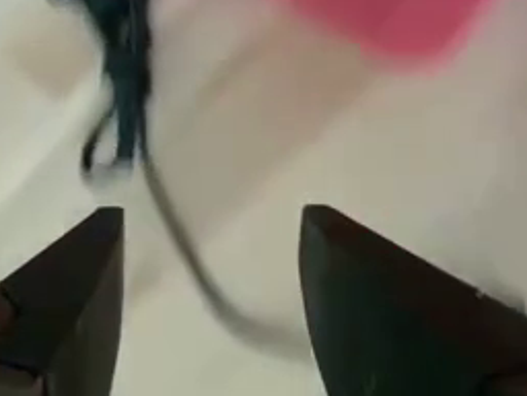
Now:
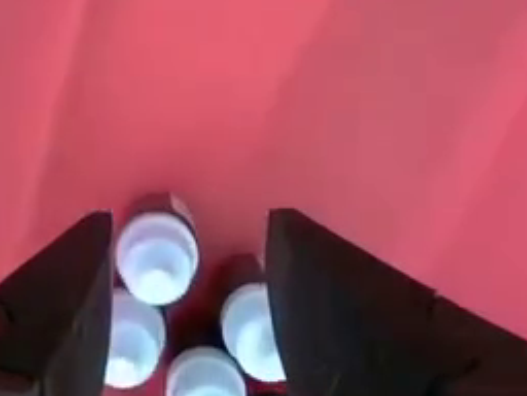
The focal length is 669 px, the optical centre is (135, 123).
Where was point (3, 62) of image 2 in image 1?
out of view
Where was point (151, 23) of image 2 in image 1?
out of view
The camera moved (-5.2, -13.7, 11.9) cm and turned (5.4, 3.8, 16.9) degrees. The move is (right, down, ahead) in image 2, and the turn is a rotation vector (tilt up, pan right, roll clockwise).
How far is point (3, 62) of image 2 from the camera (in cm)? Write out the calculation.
Match in image 1: out of view, so can't triangulate
Estimated depth ≈ 17.6 cm
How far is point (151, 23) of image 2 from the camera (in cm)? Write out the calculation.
Match in image 1: out of view, so can't triangulate
Estimated depth ≈ 17.4 cm
